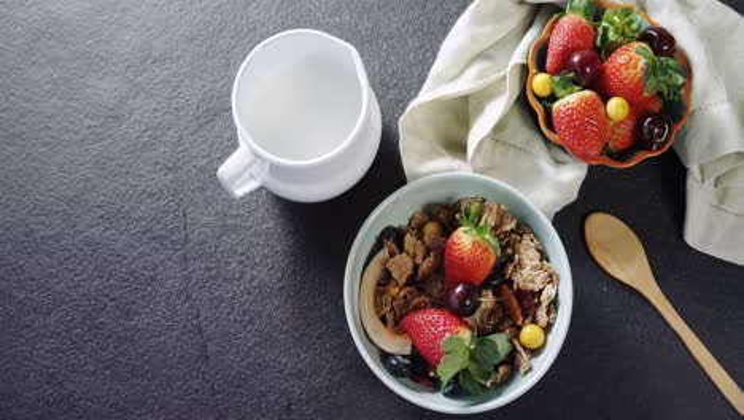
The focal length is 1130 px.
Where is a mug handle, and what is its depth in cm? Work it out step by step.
Location: (240, 172)
Opposite edges: (231, 194), (250, 150)
Apparent span = √((250 - 231)² + (194 - 150)²) = 48 px
True span ≈ 3.2 cm
Depth = focal length · true span / apparent span = 1130 · 3.2 / 48 = 75.3 cm
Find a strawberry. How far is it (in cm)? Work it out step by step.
Location: (455, 349)
Opposite edges: (404, 317), (495, 376)
Apparent span = √((495 - 404)² + (376 - 317)²) = 108 px
True span ≈ 6.7 cm
Depth = focal length · true span / apparent span = 1130 · 6.7 / 108 = 70.1 cm
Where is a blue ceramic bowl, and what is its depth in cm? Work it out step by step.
Location: (401, 218)
Opposite edges: (430, 177), (487, 409)
Apparent span = √((487 - 430)² + (409 - 177)²) = 239 px
True span ≈ 15.5 cm
Depth = focal length · true span / apparent span = 1130 · 15.5 / 239 = 73.3 cm
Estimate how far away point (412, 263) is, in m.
0.738
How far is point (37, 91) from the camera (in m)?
0.859
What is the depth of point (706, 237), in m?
0.792
